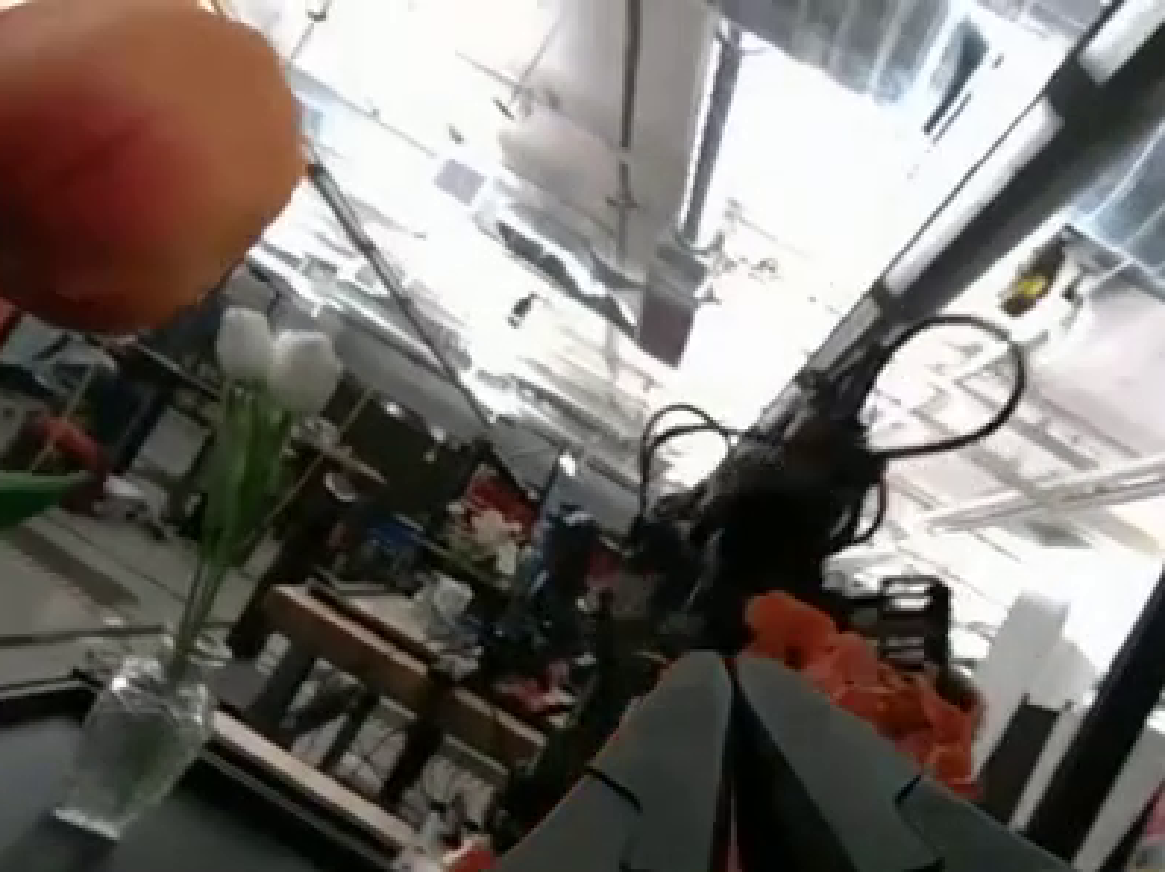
How much jaw opening does the vase require? No need to be exact.
I'd put it at 3in.

From the camera, how far is the orange tulip at (86, 118)? No need to be exact.
Depth: 4in.

Measure longest side of the vase. No need to be exact.
close to 5in

What is the depth value of the vase? No need to be exact.
23in.

